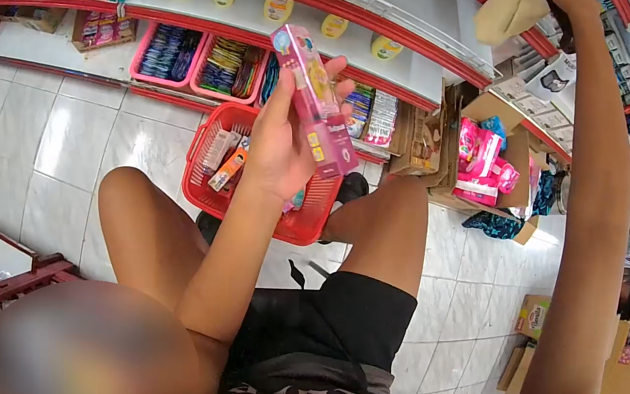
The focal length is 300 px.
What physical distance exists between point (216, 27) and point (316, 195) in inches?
23.55

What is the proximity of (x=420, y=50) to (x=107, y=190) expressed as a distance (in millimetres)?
623

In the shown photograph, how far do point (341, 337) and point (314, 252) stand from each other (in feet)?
1.94

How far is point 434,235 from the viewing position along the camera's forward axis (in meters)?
1.21

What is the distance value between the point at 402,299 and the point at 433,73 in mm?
607

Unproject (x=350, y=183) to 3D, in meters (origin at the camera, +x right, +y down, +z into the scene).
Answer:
(0.126, -0.046, 1.036)

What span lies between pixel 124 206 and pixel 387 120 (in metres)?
0.83

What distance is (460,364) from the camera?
4.147 ft

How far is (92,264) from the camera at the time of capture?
75.4cm

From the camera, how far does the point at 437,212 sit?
121.4 cm

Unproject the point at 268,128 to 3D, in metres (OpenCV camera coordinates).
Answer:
(-0.043, -0.064, 0.271)

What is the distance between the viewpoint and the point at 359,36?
26.13 inches

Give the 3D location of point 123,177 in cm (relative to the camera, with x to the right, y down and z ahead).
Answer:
(-29.3, -2.5, 38.8)

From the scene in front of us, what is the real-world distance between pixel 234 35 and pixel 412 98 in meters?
0.48

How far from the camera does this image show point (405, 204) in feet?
1.78

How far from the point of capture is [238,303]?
1.103 ft

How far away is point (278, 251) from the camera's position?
96.4cm

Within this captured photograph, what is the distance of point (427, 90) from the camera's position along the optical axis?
0.74 metres
